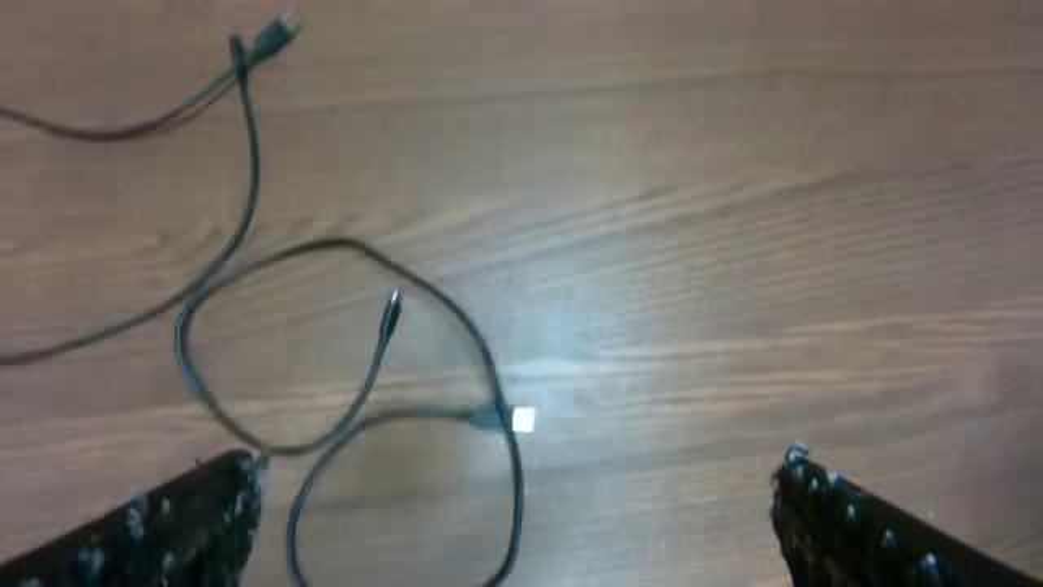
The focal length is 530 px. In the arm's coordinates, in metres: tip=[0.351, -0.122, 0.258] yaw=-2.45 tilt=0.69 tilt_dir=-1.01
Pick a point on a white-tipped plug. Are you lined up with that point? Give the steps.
White-tipped plug: at (522, 418)
Where the gripper would land if lowered vertically: (479, 433)
Gap right in the image ~ 0.029 m
Gap up in the image ~ 0.010 m
Image right, in the arm's axes = (cos(yaw), sin(yaw)) = (cos(-2.45), sin(-2.45)) = (-0.770, -0.638)
Image up, in the arm's axes = (-sin(yaw), cos(yaw)) = (0.638, -0.770)
Move = gap right * image right + gap up * image up = 0.029 * (-0.770, -0.638) + 0.010 * (0.638, -0.770) = (-0.016, -0.026) m
Target = tip + move = (0.351, -0.122) + (-0.016, -0.026) = (0.335, -0.148) m
Length of the move = sqrt((-0.016)**2 + (-0.026)**2) = 0.031 m
Lined up (within 0.02 m)? 0.031 >= 0.02, so no
